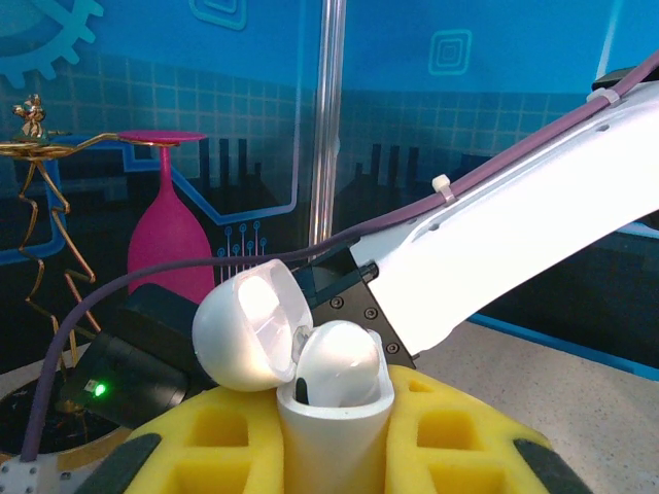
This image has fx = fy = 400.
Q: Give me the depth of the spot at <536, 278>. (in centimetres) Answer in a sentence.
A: From the viewpoint of this photo, the spot at <536, 278> is 71.4 centimetres away.
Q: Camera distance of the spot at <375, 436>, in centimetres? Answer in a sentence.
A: The distance between the lens and the spot at <375, 436> is 6.4 centimetres.
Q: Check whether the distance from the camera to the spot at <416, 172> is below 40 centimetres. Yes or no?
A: no
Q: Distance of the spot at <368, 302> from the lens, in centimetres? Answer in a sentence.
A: The camera sees the spot at <368, 302> at a depth of 18.5 centimetres.
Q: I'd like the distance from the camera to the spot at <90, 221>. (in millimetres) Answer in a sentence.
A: The distance from the camera to the spot at <90, 221> is 560 millimetres.
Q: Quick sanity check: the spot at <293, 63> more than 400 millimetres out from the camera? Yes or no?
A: yes
